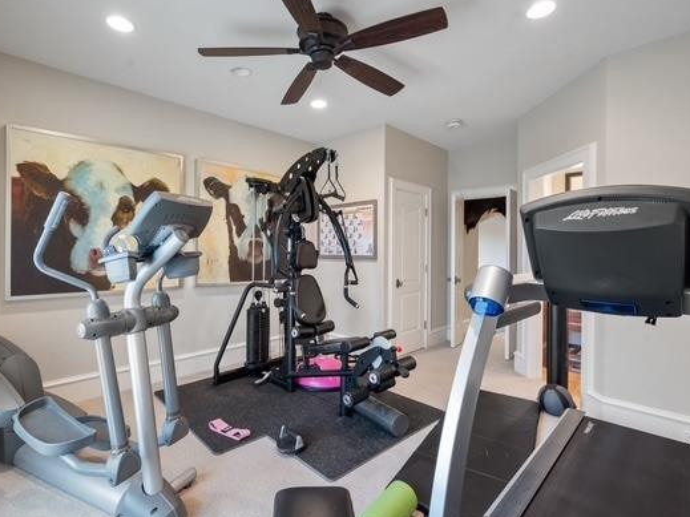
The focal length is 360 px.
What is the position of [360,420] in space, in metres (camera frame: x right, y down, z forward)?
(0.11, 1.19, 2.69)

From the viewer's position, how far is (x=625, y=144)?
269 cm

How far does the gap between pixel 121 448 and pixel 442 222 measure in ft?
14.6

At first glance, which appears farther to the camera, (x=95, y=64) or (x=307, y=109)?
(x=307, y=109)

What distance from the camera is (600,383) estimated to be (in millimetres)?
2819

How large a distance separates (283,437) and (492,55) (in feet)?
9.94

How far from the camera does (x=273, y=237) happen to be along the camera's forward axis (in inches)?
123

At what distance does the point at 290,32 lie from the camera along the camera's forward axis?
2363 mm

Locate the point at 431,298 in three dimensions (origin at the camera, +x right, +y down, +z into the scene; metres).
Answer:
(1.13, 0.53, 4.91)

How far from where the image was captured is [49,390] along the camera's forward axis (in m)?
2.69

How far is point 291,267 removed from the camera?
3180mm

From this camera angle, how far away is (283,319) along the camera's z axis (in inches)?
128

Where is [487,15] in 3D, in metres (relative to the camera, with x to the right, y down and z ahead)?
(0.85, -1.48, 2.24)

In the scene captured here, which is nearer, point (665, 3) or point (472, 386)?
point (472, 386)

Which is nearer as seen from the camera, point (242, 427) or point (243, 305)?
point (242, 427)

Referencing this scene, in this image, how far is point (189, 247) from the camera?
11.3 feet

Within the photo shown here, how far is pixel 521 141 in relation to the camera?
3938 millimetres

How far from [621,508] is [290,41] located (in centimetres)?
306

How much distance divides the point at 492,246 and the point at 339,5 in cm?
524

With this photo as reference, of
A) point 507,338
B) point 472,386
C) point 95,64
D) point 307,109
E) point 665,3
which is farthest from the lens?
point 507,338

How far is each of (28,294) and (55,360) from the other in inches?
22.4

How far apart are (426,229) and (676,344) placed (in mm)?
2698

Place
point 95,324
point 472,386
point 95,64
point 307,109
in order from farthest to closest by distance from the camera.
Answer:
point 307,109, point 95,64, point 95,324, point 472,386
